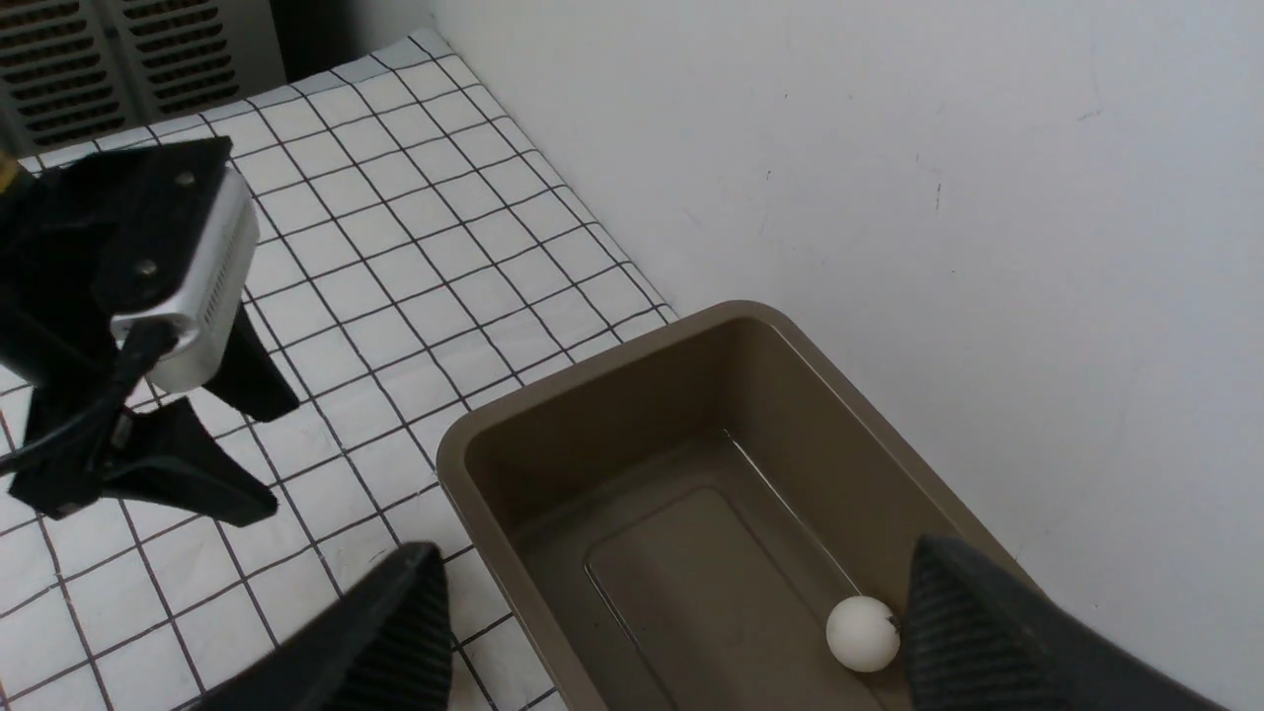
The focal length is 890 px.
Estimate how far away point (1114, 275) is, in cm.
36.1
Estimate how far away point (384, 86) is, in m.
0.782
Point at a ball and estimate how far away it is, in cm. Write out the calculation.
Pixel: (862, 633)
Edges: (862, 595), (862, 671)
Size in pixels = 671 - 595 = 76 px
Physical size ≈ 4.0 cm
Depth = focal length × physical size / size in pixels = 890 × 4.0 / 76 = 46.8 cm
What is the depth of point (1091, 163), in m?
0.350
